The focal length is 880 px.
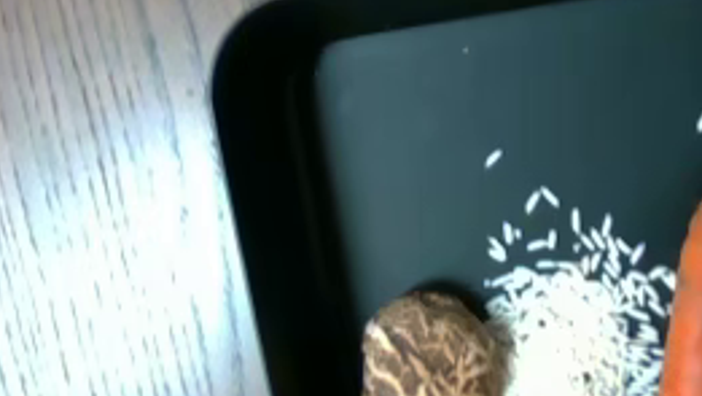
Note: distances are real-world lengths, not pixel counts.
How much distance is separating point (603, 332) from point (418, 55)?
9.8 cm

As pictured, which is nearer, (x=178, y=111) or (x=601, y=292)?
(x=601, y=292)

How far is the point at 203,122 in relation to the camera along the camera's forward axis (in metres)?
0.282

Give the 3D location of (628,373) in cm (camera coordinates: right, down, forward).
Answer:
(8.3, 5.2, 25.1)

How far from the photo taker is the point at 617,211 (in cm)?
25.1

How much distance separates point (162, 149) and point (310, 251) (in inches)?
2.27

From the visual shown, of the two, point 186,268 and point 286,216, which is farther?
point 186,268

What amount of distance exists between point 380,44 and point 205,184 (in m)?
0.071

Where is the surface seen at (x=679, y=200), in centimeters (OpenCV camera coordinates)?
(9.5, 0.1, 24.6)

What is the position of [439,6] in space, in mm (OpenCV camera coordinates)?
(25, -52, 245)

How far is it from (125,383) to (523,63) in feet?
0.554

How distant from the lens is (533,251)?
257 millimetres

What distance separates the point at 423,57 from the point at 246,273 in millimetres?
81

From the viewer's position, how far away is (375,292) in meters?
0.271

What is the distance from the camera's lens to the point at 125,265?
0.964 ft

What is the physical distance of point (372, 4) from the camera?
23.9 centimetres

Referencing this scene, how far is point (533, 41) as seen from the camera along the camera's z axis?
0.251m

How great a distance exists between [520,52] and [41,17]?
0.149m

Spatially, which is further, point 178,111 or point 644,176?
point 178,111

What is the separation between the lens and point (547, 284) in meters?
0.256

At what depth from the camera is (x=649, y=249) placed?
249mm
